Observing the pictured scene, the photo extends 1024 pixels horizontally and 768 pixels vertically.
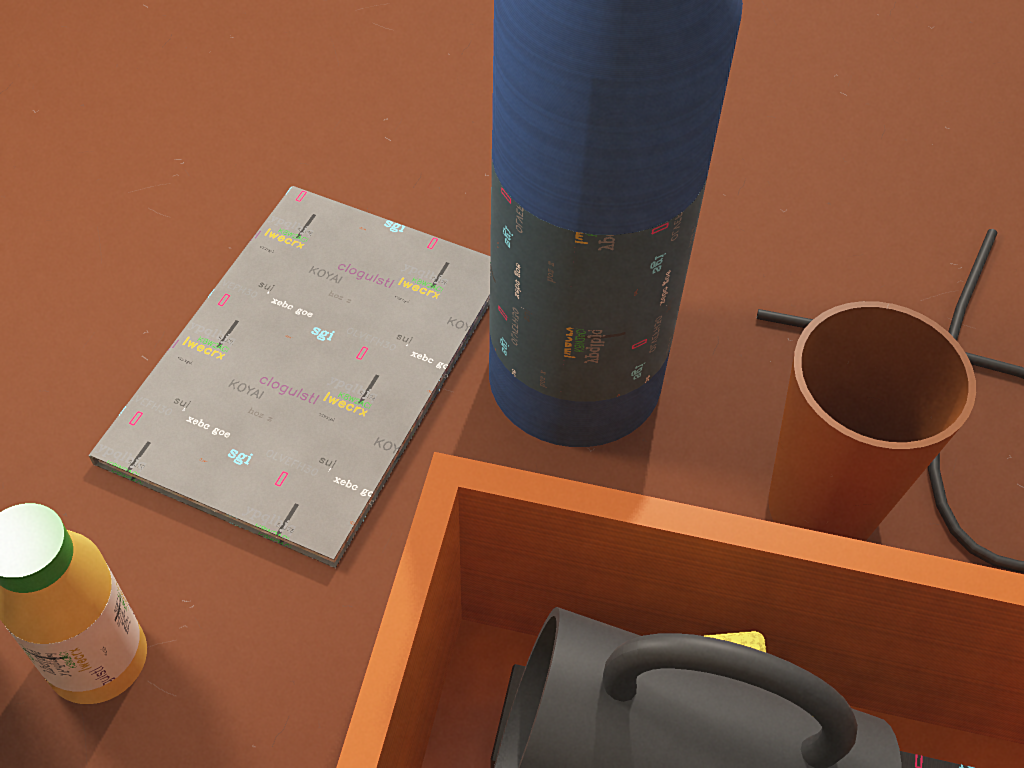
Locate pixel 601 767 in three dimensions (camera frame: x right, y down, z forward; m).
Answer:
(0.026, 0.111, 0.362)

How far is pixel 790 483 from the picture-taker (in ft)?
1.794

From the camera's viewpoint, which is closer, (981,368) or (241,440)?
(241,440)

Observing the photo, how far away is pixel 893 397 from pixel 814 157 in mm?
220

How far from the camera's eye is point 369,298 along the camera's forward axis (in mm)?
646

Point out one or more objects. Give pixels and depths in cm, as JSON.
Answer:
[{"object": "mug", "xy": [678, 706], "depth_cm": 37.1}, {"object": "bottle", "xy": [66, 607], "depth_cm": 46.7}]

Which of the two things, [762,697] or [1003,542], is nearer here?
[762,697]

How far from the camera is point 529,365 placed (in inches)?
22.28

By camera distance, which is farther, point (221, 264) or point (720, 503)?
point (221, 264)

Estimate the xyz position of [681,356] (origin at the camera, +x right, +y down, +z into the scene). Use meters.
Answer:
(0.087, -0.014, 0.641)

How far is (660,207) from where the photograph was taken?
0.476 meters

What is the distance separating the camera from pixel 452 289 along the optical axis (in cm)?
65.0

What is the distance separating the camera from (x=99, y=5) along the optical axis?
786mm

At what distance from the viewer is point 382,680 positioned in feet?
1.357

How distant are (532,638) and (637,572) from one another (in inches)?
3.49

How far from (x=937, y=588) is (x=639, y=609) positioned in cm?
12.0

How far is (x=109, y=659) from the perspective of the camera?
50.8 centimetres

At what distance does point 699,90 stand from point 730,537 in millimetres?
158
